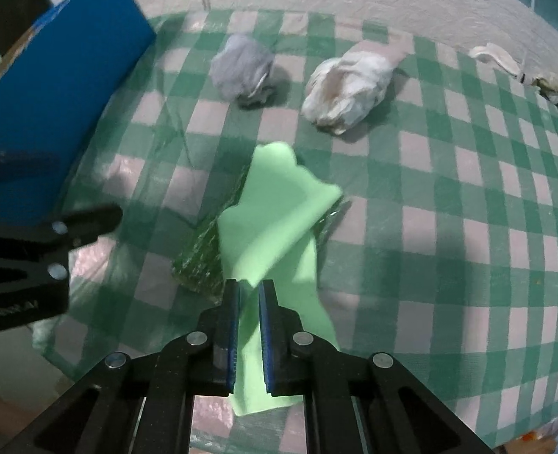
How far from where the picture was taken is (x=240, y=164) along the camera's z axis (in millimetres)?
196

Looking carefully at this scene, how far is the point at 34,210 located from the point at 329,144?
0.255m

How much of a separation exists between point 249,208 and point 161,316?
9.5 cm

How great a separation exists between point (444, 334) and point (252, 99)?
23.4cm

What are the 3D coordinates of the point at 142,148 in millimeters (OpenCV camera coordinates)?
(-113, -66, 191)

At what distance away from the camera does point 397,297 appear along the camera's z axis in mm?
166

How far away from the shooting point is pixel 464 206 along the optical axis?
185 mm

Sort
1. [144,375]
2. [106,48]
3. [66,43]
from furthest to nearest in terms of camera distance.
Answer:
1. [106,48]
2. [66,43]
3. [144,375]

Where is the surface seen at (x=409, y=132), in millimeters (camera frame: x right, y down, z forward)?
(119, -83, 204)

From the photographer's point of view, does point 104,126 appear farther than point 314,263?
Yes

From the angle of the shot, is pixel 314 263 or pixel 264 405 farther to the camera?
pixel 314 263

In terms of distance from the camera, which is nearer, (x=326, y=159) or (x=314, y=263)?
(x=314, y=263)

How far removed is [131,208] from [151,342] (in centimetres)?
10.3

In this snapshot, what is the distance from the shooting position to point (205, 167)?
0.636 feet

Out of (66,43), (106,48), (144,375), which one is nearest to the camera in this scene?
(144,375)

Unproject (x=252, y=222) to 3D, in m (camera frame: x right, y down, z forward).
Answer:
(-0.015, -0.003, 0.153)

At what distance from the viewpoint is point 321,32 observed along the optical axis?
0.725ft

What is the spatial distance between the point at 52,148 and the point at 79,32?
0.353 ft

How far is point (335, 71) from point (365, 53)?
55 mm

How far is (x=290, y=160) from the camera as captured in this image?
0.587 ft

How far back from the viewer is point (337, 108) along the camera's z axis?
168 millimetres

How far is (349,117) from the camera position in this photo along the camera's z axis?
17.3 cm

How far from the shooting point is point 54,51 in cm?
11.2
